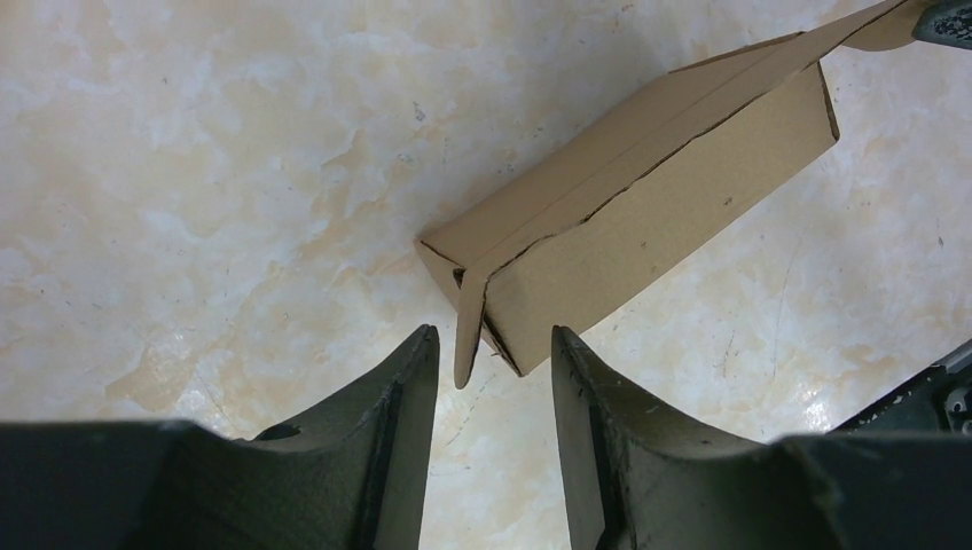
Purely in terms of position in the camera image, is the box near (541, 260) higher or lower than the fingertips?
higher
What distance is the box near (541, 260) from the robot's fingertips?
~0.043 metres
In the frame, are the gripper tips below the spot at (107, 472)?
no
